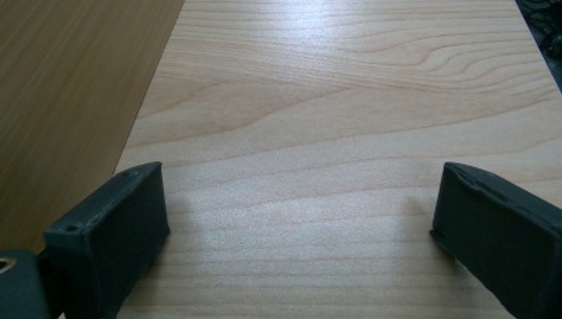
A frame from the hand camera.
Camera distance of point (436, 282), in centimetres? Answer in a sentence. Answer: Point (436, 282) lies at roughly 9.1 centimetres from the camera.
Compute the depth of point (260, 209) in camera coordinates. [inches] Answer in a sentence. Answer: Looking through the camera, point (260, 209) is about 4.0 inches away.
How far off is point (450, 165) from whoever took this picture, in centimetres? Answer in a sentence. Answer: Point (450, 165) sits 8.2 centimetres from the camera.
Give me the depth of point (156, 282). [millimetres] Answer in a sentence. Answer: The z-distance from the camera to point (156, 282) is 90 millimetres.
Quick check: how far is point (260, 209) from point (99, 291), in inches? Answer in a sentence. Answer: Taking depth into account, point (260, 209) and point (99, 291) are 2.0 inches apart.
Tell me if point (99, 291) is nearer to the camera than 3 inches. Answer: Yes.
